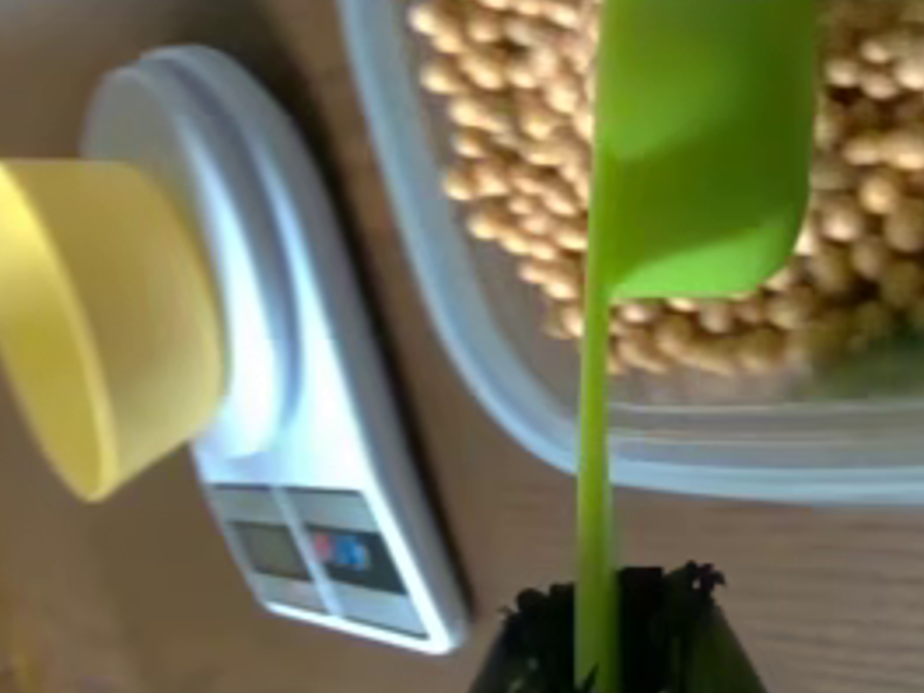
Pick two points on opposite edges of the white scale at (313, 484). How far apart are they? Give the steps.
Physical span: about 21.7 cm
Opposite edges: (162, 49), (371, 639)
Span in the image = sqrt((371 - 162)^2 + (639 - 49)^2) = 626 px
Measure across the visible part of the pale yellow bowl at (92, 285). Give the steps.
Physical span: about 9.8 cm
Opposite edges: (42, 161), (159, 453)
Span in the image = sqrt((159 - 42)^2 + (453 - 161)^2) = 315 px
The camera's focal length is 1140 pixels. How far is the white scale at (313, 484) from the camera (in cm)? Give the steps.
Depth = focal length * physical span / span in the image = 1140 * 21.7 / 626 = 39.5 cm
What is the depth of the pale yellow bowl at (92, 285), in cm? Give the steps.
Depth = focal length * physical span / span in the image = 1140 * 9.8 / 315 = 35.5 cm
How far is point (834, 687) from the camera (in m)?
0.257
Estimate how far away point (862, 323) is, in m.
0.158
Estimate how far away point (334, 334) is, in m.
0.354
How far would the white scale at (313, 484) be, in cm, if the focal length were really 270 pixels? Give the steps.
Depth = focal length * physical span / span in the image = 270 * 21.7 / 626 = 9.4 cm
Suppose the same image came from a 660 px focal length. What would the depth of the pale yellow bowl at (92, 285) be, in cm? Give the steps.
Depth = focal length * physical span / span in the image = 660 * 9.8 / 315 = 20.5 cm
